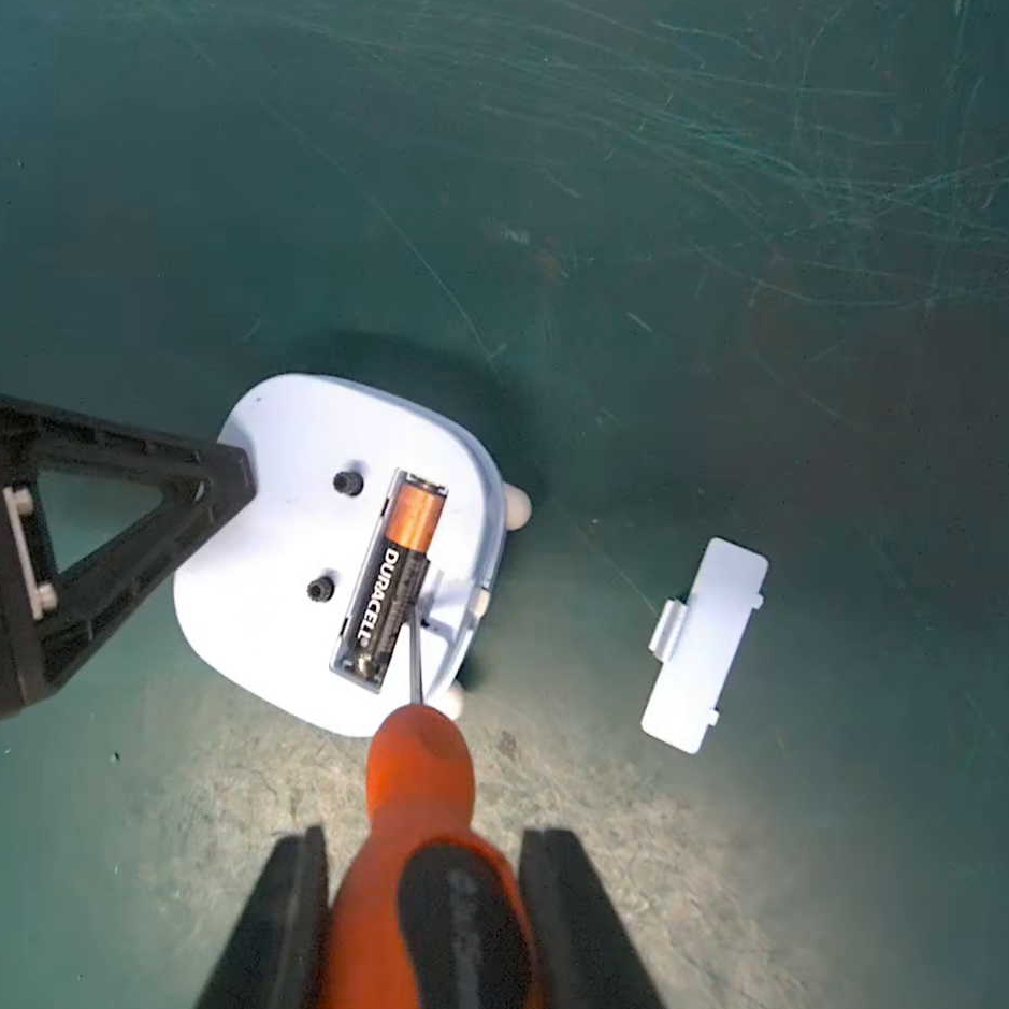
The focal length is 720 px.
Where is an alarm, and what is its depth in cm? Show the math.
Location: (294, 559)
Opposite edges: (280, 708), (404, 398)
Apparent span = √((404 − 280)² + (708 − 398)²) = 334 px
Actual span ≈ 9.1 cm
Depth = focal length × actual span / apparent span = 720 × 9.1 / 334 = 19.6 cm
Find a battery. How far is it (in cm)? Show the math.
Location: (390, 578)
Opposite edges: (359, 681), (427, 480)
Apparent span = √((427 − 359)² + (681 − 480)²) = 212 px
Actual span ≈ 5.6 cm
Depth = focal length × actual span / apparent span = 720 × 5.6 / 212 = 19.0 cm
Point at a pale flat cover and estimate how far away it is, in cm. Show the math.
Location: (705, 645)
Opposite edges: (660, 740), (736, 544)
Apparent span = √((736 − 660)² + (740 − 544)²) = 210 px
Actual span ≈ 5.8 cm
Depth = focal length × actual span / apparent span = 720 × 5.8 / 210 = 19.9 cm
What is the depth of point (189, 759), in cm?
25.7
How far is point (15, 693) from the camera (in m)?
0.156
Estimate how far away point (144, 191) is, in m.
0.284
